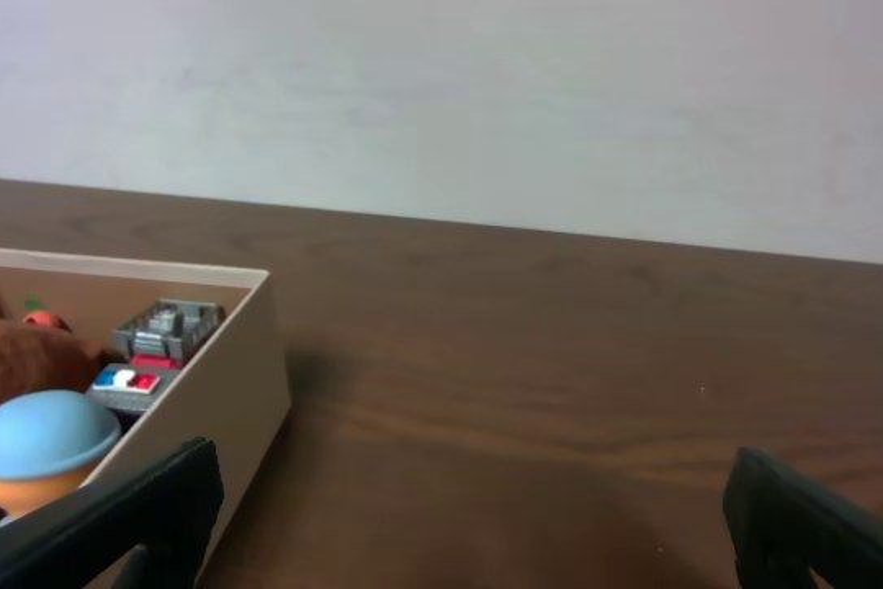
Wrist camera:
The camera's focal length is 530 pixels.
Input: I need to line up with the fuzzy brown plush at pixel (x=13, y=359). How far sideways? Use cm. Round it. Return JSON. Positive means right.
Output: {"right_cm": -22}
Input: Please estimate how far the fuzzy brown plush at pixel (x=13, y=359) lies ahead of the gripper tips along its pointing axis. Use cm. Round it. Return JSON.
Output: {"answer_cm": 15}
